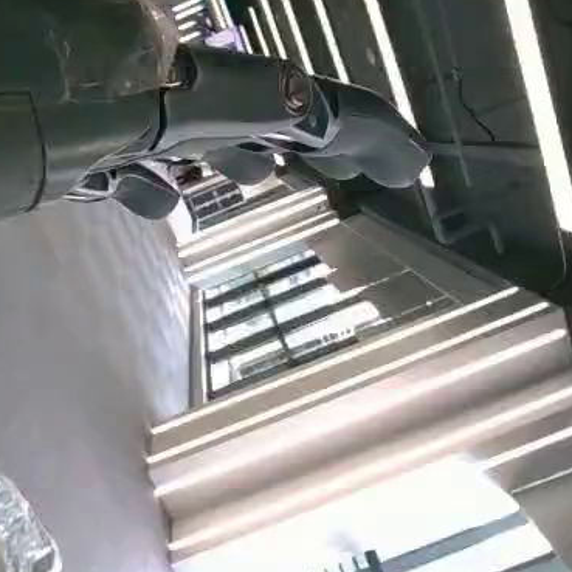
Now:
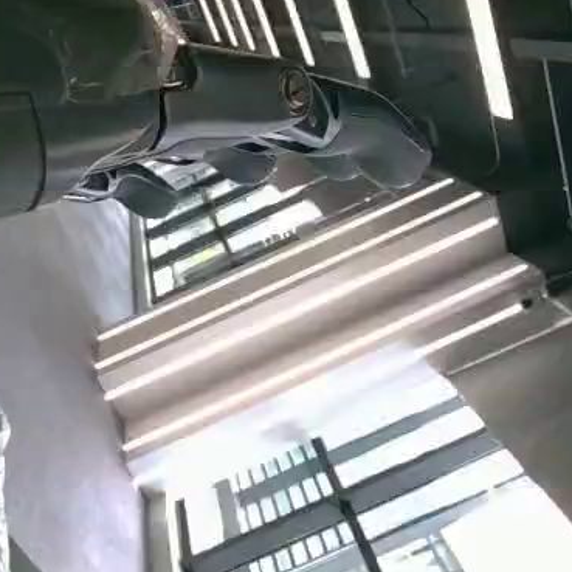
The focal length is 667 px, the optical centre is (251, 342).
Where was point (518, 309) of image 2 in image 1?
out of view
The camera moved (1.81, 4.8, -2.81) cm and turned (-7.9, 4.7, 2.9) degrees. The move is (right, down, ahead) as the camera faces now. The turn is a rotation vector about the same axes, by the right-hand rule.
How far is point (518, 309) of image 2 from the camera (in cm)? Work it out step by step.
Same point in image 1: out of view, so can't triangulate
Estimated depth ≈ 366.5 cm
